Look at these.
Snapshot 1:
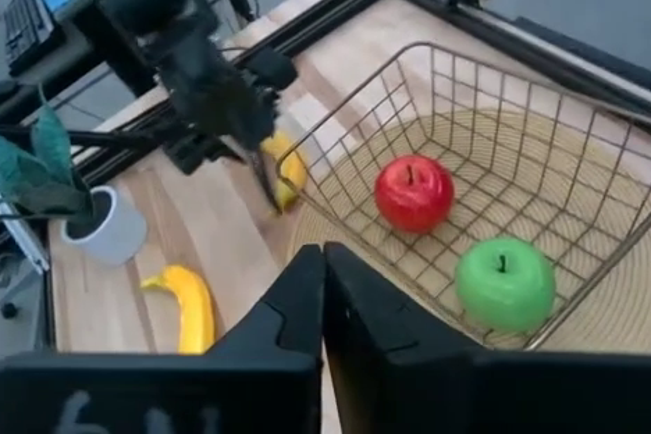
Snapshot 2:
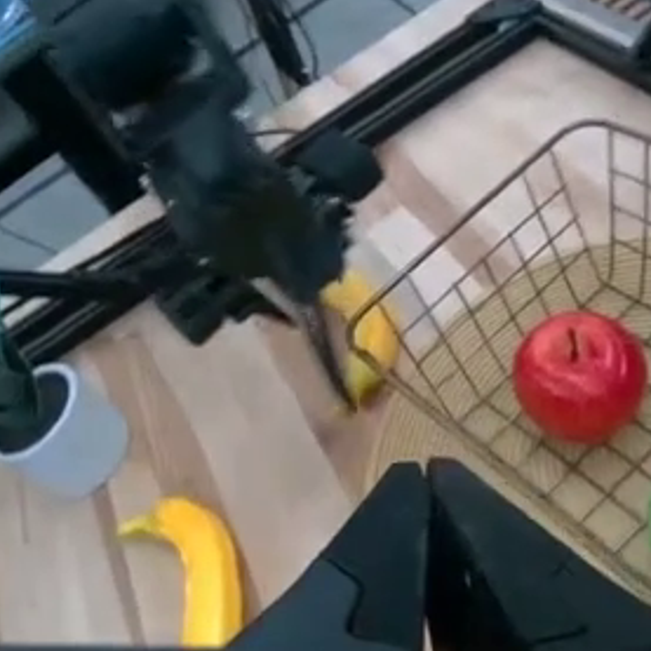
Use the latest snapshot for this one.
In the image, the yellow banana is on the left.
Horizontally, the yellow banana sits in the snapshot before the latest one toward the left.
